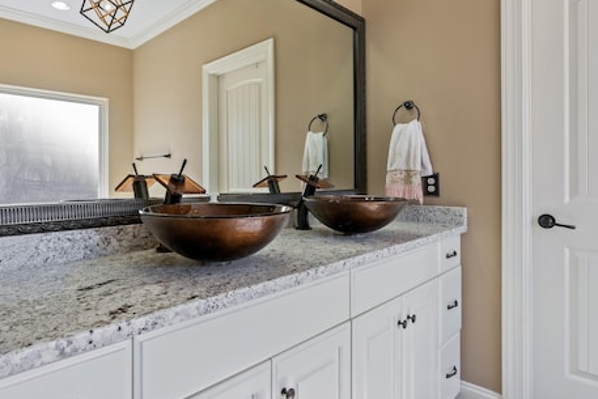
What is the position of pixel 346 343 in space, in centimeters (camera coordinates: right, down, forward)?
(13, 41, 119)

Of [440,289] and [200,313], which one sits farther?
[440,289]

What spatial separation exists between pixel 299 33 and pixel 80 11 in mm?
1022

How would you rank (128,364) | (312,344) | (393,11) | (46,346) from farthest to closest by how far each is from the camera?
(393,11), (312,344), (128,364), (46,346)

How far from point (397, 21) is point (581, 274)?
144cm

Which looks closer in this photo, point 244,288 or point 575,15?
point 244,288

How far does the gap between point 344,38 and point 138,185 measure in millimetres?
1426

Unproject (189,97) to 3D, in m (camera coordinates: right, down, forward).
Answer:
(-0.39, -0.37, 1.40)

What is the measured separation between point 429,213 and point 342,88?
2.56ft

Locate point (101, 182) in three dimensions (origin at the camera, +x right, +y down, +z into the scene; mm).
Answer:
(-598, -52, 1174)

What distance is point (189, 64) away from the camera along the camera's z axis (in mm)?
1389

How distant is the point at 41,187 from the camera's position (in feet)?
3.41

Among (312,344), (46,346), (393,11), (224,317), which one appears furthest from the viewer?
(393,11)

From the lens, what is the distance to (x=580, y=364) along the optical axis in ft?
5.79

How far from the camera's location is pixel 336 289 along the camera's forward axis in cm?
115

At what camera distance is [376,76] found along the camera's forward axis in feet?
7.25

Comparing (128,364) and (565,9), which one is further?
(565,9)

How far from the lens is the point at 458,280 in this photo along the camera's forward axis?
192 centimetres

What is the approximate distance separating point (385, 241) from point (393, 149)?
2.31 ft

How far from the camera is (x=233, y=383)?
0.87 meters

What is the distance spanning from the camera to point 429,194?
2057 millimetres

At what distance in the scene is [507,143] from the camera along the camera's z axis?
5.89 ft

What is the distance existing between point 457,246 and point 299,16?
129 cm
